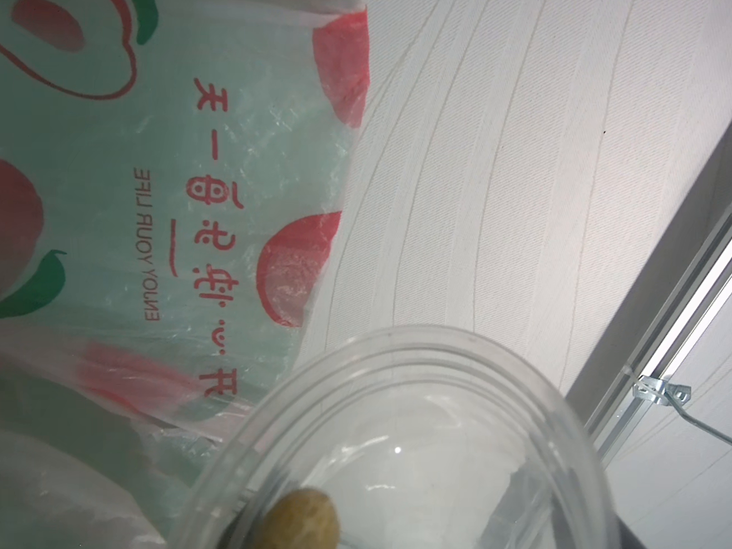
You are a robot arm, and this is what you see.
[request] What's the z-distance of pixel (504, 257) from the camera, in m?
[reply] Pixel (504, 257) sits about 0.412 meters away.
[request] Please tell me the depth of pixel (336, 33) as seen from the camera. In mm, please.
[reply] It's 130 millimeters away.
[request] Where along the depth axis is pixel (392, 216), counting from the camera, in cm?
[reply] 43.8 centimeters.
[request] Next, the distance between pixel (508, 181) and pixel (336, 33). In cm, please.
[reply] Just about 30.5 centimeters.
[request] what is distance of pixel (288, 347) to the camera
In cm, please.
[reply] 19.4 centimeters from the camera.
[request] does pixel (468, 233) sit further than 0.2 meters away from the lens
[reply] Yep
